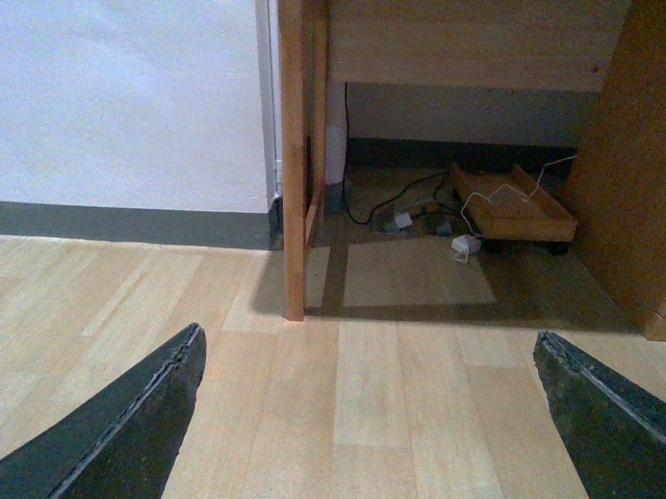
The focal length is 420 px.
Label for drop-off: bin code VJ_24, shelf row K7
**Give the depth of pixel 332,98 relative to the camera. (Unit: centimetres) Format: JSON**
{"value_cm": 114.5}

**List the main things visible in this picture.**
Wooden furniture, cables, a wooden tray-like object, wall, floor, gripper fingers

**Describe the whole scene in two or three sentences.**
A low view across a pale wooden floor shows the underside of a piece of wooden furniture standing near a white wall with a dark grey baseboard. In the shaded space beneath it are black and white cables, some small plugs or adapters, and a wooden tray-like object. Two dark gripper fingers reach in from the lower corners.

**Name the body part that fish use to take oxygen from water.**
Their gills

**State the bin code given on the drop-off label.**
The bin code on the drop-off label is VJ_24.

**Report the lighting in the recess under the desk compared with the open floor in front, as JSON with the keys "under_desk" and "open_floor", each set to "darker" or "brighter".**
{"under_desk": "darker", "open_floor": "brighter"}

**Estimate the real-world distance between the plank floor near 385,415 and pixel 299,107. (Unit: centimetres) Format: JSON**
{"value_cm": 51.9}

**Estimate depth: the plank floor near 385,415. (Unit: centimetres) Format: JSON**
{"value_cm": 68.3}

